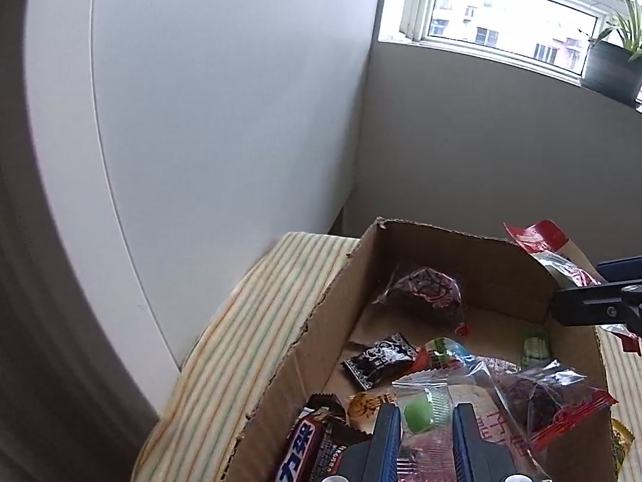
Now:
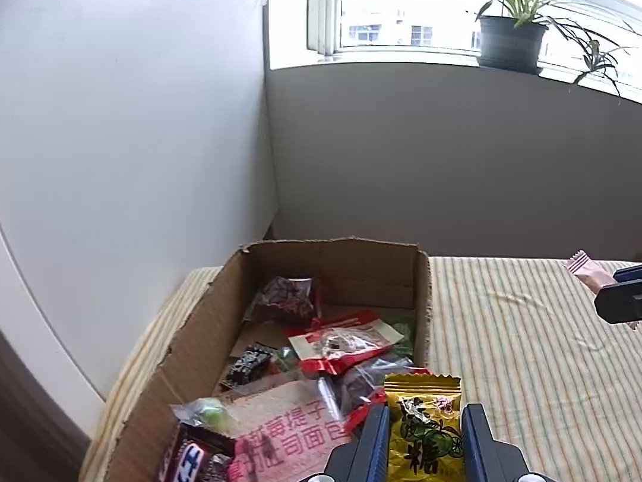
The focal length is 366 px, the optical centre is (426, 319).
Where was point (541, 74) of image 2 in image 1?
[641, 110]
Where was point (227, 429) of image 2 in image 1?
hidden
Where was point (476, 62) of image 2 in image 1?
[577, 82]
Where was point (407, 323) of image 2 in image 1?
[543, 338]
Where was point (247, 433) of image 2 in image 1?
hidden
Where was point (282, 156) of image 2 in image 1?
[371, 133]
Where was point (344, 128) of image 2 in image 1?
[442, 118]
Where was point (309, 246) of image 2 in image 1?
[456, 238]
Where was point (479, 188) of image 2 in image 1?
[559, 207]
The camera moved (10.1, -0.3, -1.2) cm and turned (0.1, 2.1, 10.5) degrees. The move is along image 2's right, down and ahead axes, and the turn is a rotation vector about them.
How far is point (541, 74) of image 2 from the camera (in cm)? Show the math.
In image 1: (641, 110)
Lens distortion: too large to triangulate
Depth ≈ 61.6 cm
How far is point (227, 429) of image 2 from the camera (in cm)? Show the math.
In image 1: hidden, so can't triangulate
Depth ≈ 18.4 cm
